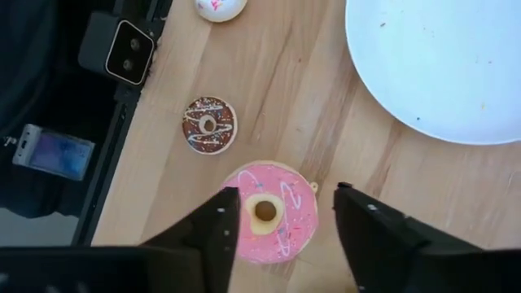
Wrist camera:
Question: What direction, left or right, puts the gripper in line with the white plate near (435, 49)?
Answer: right

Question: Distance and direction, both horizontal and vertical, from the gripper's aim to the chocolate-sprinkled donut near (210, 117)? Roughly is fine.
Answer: left by 53 millimetres, then up by 2 millimetres

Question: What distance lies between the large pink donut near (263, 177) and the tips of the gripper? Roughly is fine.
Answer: about 93 millimetres

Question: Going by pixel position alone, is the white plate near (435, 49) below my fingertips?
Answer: no

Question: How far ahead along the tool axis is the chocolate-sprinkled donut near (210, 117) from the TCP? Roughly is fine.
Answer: about 117 millimetres

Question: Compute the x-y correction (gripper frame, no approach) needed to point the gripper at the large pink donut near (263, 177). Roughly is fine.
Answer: left by 9 millimetres, then down by 37 millimetres

